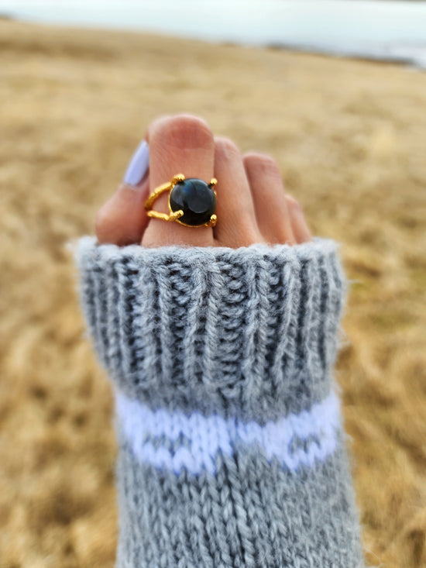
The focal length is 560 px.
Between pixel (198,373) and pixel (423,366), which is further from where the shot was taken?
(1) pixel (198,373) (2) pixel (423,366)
2
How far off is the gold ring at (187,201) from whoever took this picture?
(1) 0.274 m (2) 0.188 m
2
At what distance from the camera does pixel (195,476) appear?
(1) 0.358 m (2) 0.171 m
2
